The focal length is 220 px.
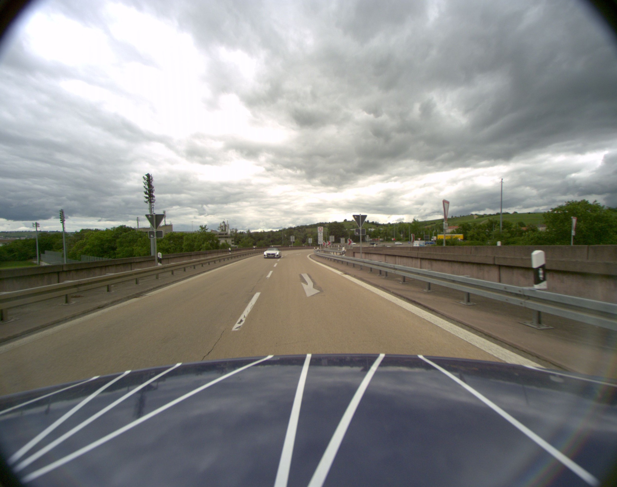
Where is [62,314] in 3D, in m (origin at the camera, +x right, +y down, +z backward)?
(-6.15, 1.72, -5.40)

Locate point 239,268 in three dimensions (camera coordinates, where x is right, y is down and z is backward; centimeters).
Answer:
(-505, 162, -1554)

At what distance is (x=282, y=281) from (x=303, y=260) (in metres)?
13.7

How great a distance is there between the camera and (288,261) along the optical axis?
2238cm

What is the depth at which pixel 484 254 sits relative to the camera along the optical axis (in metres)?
8.60

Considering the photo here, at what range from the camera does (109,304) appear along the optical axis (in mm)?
6362

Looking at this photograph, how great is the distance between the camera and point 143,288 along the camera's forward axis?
27.9 feet

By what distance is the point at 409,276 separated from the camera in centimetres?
632

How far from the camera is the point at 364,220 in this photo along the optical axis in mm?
11732

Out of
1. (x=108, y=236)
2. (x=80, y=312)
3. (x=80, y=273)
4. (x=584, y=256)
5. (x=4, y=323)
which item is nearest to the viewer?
(x=4, y=323)

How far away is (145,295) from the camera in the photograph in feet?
24.8

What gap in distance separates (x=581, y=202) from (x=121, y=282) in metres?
80.5

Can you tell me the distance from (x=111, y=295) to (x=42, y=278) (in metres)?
1.70

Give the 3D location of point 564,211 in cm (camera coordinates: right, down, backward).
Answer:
(5950, -794, -5055)

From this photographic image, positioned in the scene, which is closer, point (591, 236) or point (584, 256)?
point (584, 256)

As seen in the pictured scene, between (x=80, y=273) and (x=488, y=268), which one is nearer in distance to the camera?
(x=488, y=268)

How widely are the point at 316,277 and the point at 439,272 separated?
5.41 m

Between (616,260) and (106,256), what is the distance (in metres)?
88.6

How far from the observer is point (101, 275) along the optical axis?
7995 mm

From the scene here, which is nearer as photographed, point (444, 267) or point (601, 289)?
point (601, 289)

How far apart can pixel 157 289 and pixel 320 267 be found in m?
10.0

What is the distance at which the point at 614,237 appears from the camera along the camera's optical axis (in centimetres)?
4464

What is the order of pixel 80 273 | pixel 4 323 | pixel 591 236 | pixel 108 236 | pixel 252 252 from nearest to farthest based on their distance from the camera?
pixel 4 323 < pixel 80 273 < pixel 252 252 < pixel 591 236 < pixel 108 236
